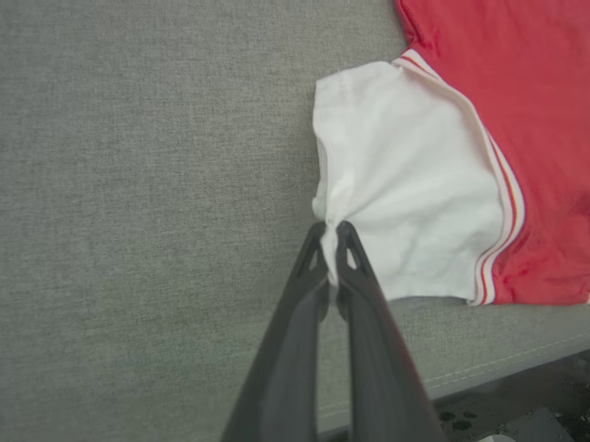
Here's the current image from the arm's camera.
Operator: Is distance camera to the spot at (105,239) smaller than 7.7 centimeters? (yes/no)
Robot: no
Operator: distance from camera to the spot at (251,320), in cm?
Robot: That's 14.2 centimeters.
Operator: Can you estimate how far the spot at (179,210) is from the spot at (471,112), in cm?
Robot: Best guess: 16.1 centimeters.
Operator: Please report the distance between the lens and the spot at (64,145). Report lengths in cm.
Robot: The camera is 13.7 centimeters from the spot at (64,145).
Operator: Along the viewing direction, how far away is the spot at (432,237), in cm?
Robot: Close to 14.9 centimeters.
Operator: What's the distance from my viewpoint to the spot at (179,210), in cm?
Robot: 14.2 centimeters.
